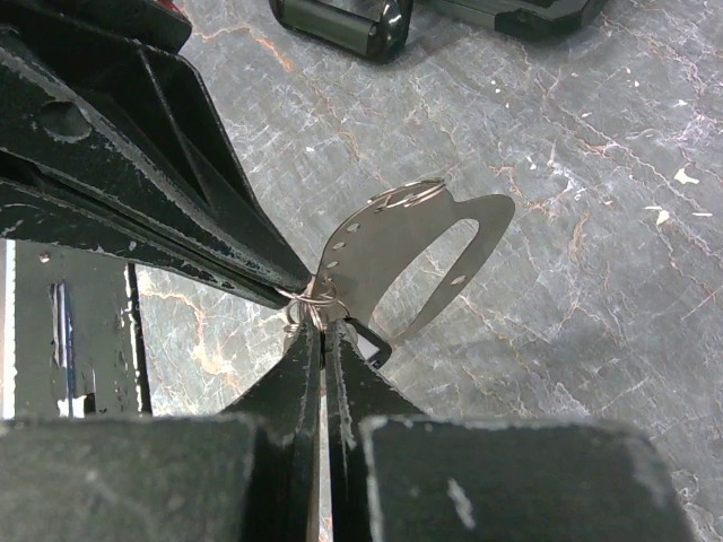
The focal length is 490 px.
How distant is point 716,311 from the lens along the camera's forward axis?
24.5 centimetres

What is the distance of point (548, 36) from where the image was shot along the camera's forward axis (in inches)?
11.78

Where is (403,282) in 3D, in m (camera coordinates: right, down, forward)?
(0.025, 0.007, 0.296)

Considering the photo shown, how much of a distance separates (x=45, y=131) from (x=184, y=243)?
0.132 ft

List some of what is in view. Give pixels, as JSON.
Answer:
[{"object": "keyring", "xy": [409, 251]}]

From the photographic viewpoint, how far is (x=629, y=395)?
0.801 feet

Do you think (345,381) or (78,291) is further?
(78,291)

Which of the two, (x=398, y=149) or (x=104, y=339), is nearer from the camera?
(x=398, y=149)

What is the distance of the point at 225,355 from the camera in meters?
0.318

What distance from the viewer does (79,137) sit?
0.095m

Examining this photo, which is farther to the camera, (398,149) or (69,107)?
(398,149)

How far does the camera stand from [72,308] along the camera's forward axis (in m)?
0.370

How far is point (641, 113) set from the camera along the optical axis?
0.287 m

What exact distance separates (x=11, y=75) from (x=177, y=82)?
6.7cm

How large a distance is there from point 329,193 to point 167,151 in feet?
0.681

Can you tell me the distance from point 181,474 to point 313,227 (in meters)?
0.301

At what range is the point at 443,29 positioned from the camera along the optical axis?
347mm

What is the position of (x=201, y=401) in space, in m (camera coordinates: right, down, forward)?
(-0.105, 0.085, 0.312)
